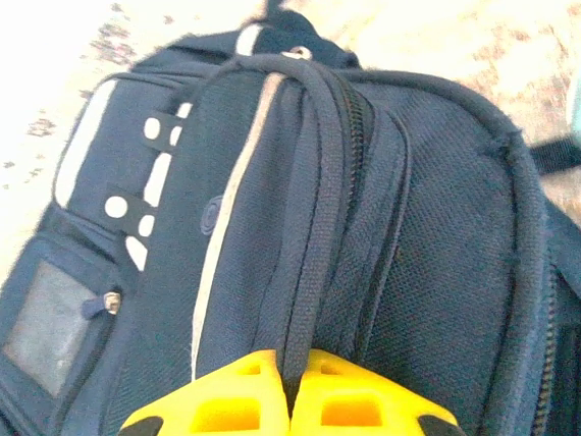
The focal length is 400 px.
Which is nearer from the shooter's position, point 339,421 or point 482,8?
point 339,421

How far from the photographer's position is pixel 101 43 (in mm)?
391

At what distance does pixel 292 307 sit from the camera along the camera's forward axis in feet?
0.269

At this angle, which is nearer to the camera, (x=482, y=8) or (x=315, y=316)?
(x=315, y=316)

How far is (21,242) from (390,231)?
43.4 cm

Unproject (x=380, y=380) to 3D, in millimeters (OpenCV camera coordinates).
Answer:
(17, 30, 74)

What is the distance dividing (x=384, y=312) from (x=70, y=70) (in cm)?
41.6

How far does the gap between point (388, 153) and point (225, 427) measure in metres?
0.073

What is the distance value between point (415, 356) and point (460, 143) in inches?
2.30

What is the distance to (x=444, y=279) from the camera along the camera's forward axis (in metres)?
0.101

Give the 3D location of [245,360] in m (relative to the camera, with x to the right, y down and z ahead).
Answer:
(-0.010, 0.030, 0.084)

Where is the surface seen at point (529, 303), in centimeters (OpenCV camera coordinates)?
(5.3, 1.9, 9.0)

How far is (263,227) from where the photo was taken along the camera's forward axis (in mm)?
113

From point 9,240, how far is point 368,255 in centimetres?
45.0

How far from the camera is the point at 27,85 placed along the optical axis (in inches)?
15.01

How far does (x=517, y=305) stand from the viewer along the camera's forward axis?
0.301 feet

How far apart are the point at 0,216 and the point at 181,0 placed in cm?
30.7

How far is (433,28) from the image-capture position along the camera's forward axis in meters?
0.341

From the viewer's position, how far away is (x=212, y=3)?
42.3cm

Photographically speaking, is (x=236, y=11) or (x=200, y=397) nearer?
(x=200, y=397)

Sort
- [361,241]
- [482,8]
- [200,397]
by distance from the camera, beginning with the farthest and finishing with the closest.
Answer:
1. [482,8]
2. [361,241]
3. [200,397]

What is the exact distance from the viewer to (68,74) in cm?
39.4

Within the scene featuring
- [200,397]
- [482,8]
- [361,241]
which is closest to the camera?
[200,397]
